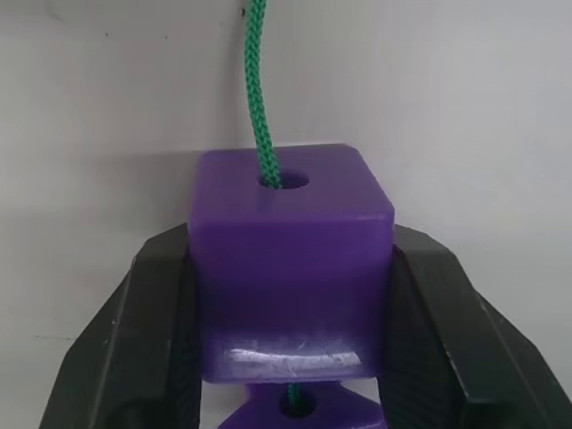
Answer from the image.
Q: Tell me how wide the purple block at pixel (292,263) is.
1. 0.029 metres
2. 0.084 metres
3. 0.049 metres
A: 1. 0.029 metres
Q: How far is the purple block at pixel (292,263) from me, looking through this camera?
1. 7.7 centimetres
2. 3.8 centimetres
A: 1. 7.7 centimetres
